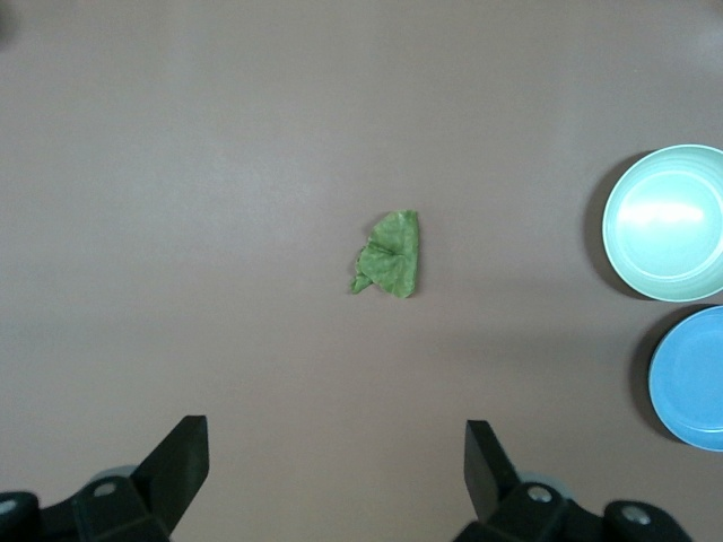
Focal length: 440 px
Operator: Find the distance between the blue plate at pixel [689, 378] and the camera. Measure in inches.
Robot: Depth: 23.0 inches.
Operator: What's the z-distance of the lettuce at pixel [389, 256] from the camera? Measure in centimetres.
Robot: Around 57.3 centimetres.
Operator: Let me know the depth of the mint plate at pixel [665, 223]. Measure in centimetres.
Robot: Looks like 56.6 centimetres.
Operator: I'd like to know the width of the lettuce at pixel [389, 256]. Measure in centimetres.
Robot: Best guess: 7.5 centimetres.
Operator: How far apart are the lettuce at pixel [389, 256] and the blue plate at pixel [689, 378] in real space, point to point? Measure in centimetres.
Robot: Roughly 43.8 centimetres.
